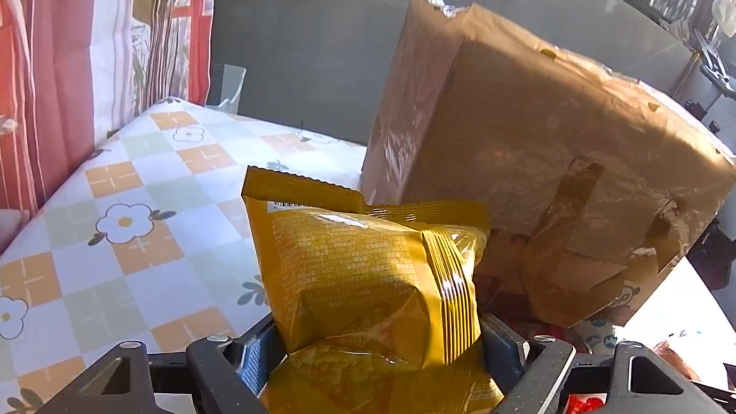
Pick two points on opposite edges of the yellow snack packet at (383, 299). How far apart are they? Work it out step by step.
Actual size ≈ 6.6 cm
Opposite edges: (271, 308), (474, 292)
Apparent size = √((474 - 271)² + (308 - 292)²) = 204 px
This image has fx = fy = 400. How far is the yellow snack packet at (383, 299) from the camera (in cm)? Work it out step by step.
Distance from the camera = focal length × actual size / apparent size = 400 × 6.6 / 204 = 12.9 cm
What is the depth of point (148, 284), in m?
0.26
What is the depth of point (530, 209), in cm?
25.9
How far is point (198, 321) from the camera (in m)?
0.26
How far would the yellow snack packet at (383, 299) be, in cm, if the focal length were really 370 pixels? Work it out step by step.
Distance from the camera = focal length × actual size / apparent size = 370 × 6.6 / 204 = 12.0 cm
